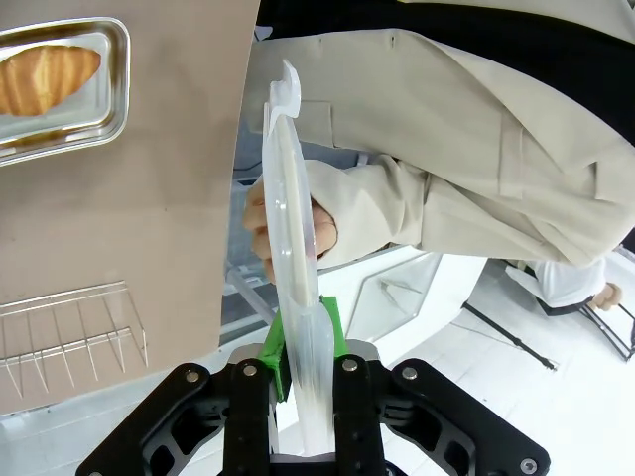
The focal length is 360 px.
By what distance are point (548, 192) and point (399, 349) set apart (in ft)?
3.55

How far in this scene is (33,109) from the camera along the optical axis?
24.9 cm

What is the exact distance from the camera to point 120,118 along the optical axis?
1.126ft

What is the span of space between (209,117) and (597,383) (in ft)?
10.02

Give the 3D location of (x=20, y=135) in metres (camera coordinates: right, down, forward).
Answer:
(-0.311, -0.115, 0.270)

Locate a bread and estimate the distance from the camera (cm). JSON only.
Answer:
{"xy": [45, 74], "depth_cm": 24.1}

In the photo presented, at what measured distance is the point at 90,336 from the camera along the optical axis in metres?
0.44

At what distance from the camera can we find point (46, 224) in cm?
33.5

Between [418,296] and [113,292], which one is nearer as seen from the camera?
[113,292]

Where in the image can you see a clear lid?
(289, 228)

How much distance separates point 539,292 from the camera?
2431 millimetres

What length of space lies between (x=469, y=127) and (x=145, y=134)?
366 mm

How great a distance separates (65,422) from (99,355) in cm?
126.4

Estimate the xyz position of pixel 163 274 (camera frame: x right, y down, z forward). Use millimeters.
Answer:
(-221, 41, 484)

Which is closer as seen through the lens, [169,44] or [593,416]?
[169,44]

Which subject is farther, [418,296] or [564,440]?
[564,440]

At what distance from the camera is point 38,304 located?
363mm

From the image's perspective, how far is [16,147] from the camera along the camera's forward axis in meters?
0.27

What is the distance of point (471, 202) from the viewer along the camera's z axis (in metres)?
0.41
